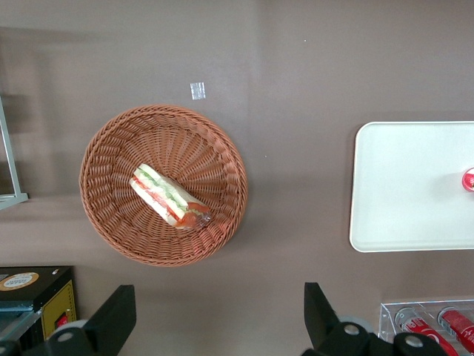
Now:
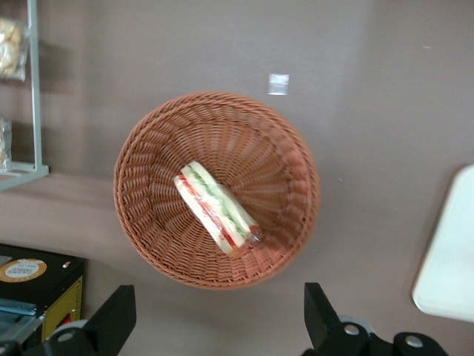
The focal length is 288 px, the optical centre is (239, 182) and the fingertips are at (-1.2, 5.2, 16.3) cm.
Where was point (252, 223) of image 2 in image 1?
[194, 201]
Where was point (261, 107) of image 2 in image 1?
[182, 110]
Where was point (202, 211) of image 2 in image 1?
[152, 199]
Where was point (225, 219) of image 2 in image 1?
[169, 201]
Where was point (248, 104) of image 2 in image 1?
[172, 109]
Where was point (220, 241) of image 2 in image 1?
[168, 218]
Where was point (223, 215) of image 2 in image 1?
[167, 198]
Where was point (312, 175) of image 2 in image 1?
[235, 155]
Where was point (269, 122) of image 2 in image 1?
[192, 120]
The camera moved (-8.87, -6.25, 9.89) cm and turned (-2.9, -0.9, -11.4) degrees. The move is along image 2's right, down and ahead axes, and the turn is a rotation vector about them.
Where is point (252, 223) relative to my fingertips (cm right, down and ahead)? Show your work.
Same point in image 1: (194, 201)
Lens distortion: small
With the camera's turn undone = (194, 201) rotated by (2.9, 0.9, 11.4) degrees = (197, 178)
Parallax in x = 197 − 252 = -55 px
Pixels from centre = 197 − 239 = -42 px
Depth = (focal length × move right − pixels from centre × move ahead) ÷ parallax = (288 × (-8.87) − (-42) × 9.89) ÷ (-55) = (-2554.56 − (-415.38)) ÷ (-55) = -2139.18 ÷ (-55) = 38.9 cm
Right of the camera = (x − centre x) × depth ÷ focal length = (252 − 239) × 38.9 ÷ 288 = 1.8 cm
Down from the camera = (y − centre y) × depth ÷ focal length = (223 − 182) × 38.9 ÷ 288 = 5.5 cm
Offset = (right, down, depth) − fingertips = (1.8, 5.5, 38.9) − (-1.2, 5.2, 16.3) = (3.0, 0.3, 22.6) cm
Would closing now pinch that exact spot? no
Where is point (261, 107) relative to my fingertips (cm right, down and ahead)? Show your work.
Same point in image 1: (182, 110)
Lens distortion: small
With the camera's turn undone = (182, 110) rotated by (2.9, 0.9, 11.4) degrees = (203, 85)
Parallax in x = 203 − 261 = -58 px
Pixels from centre = 203 − 239 = -36 px
Depth = (focal length × move right − pixels from centre × move ahead) ÷ parallax = (288 × (-8.87) − (-36) × 9.89) ÷ (-58) = (-2554.56 − (-356.04)) ÷ (-58) = -2198.52 ÷ (-58) = 37.9 cm
Right of the camera = (x − centre x) × depth ÷ focal length = (261 − 239) × 37.9 ÷ 288 = 2.9 cm
Down from the camera = (y − centre y) × depth ÷ focal length = (107 − 182) × 37.9 ÷ 288 = -9.9 cm
Offset = (right, down, depth) − fingertips = (2.9, -9.9, 37.9) − (-1.2, 5.2, 16.3) = (4.1, -15.1, 21.6) cm
Would closing now pinch that exact spot? no
